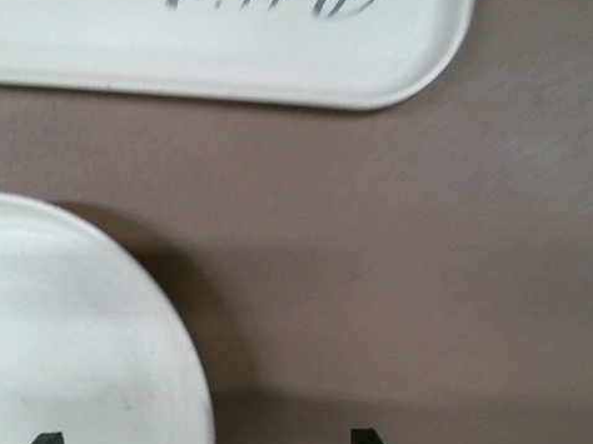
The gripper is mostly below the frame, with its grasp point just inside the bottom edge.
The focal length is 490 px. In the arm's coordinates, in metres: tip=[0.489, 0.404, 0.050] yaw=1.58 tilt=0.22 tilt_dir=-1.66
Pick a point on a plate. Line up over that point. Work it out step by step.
Plate: pixel (0, 323)
Going straight down, the gripper lands at: (239, 389)
Offset right in the image ≈ -0.113 m
Offset up in the image ≈ 0.028 m
Image right, in the arm's axes = (cos(yaw), sin(yaw)) = (cos(1.58), sin(1.58)) = (-0.009, 1.000)
Image up, in the arm's axes = (-sin(yaw), cos(yaw)) = (-1.000, -0.009)
Move = offset right × image right + offset up × image up = -0.113 × (-0.009, 1.000) + 0.028 × (-1.000, -0.009) = (-0.027, -0.113) m
New position = tip + move = (0.489, 0.404) + (-0.027, -0.113) = (0.462, 0.291) m
Length of the move = √((-0.027)² + (-0.113)²) = 0.116 m
Already lined up (within 0.02 m)? 0.116 ≥ 0.02, so no
